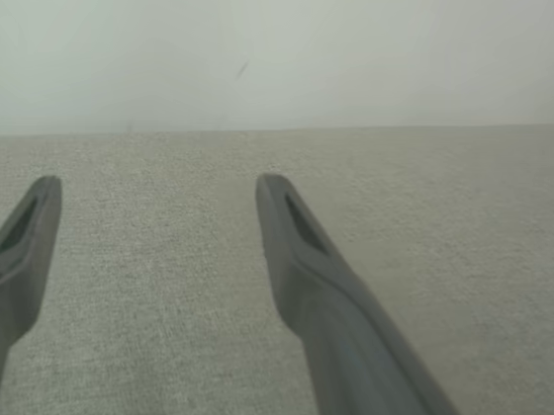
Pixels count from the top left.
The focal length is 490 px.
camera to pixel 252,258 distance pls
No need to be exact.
About 24 centimetres
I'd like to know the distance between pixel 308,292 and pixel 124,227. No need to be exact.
About 17 centimetres
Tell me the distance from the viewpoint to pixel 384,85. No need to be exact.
About 62 centimetres
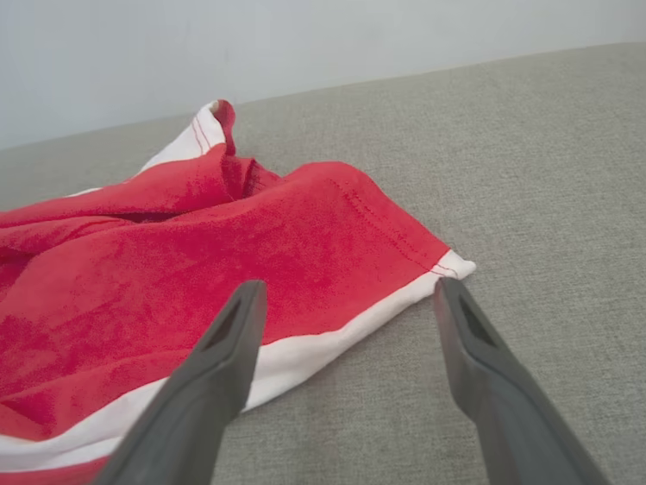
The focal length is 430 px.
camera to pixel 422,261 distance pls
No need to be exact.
About 19 centimetres
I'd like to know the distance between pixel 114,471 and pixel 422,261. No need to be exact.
About 15 centimetres
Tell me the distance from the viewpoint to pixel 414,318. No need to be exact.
About 18 centimetres
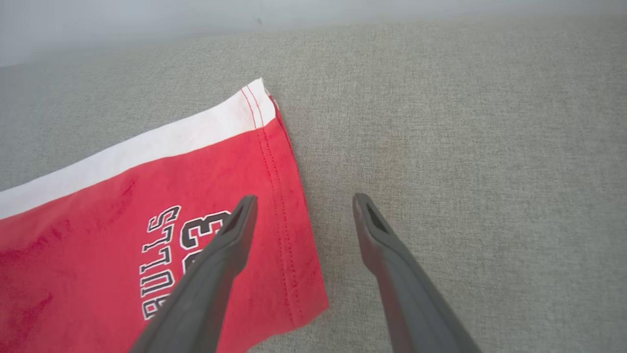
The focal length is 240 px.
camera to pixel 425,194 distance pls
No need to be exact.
About 14 centimetres
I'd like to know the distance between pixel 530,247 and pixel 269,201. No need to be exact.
About 15 centimetres
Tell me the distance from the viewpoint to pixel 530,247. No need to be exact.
About 13 centimetres
